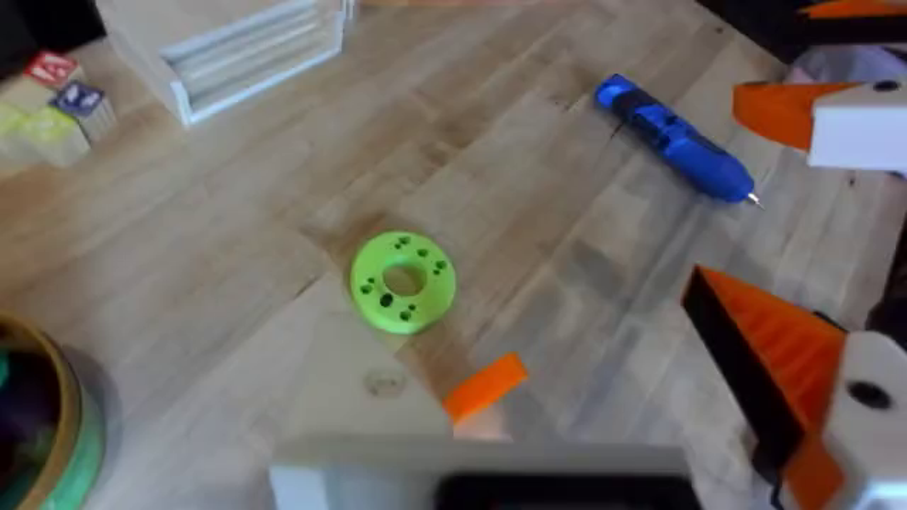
For a two-finger grasp, how wide is the blue screwdriver located at (673, 135)? Round it. 2 in
Figure out the length of the blue screwdriver located at (673, 135). Round it. 9 in
Pick the nearer of the flat lime-green disc located at (401, 281) and the green-rimmed bucket located at (41, 417). the green-rimmed bucket
Which object has the greater depth, the orange wedge located at (486, 386) or the blue screwdriver located at (673, 135)? the blue screwdriver
How far would I have to move to get from the orange wedge located at (486, 386) to the blue screwdriver located at (673, 135) in a straight line? Round it. 15 in
